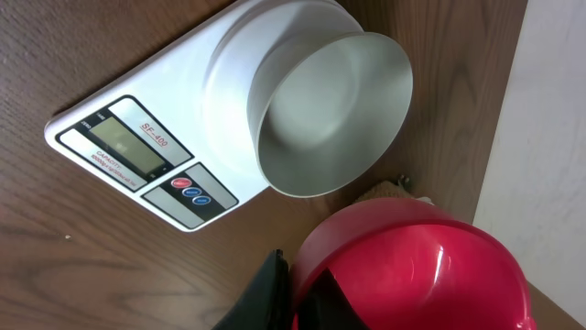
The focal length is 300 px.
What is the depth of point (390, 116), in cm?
22.4
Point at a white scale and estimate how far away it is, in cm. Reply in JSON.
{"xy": [156, 134], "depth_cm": 20.4}
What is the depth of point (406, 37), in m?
0.289
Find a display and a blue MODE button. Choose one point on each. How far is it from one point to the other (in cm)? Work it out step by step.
Display: pixel (108, 131), depth ≈ 19.0 cm
Blue MODE button: pixel (200, 201), depth ≈ 26.3 cm
Difference in the image plane ≈ 6.4 cm
Depth difference = 26.3 - 19.0 = 7.3 cm
Total distance = √(difference in the image plane² + depth difference²) = √(6.4² + 7.3²) = 9.7 cm
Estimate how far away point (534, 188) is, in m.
0.529
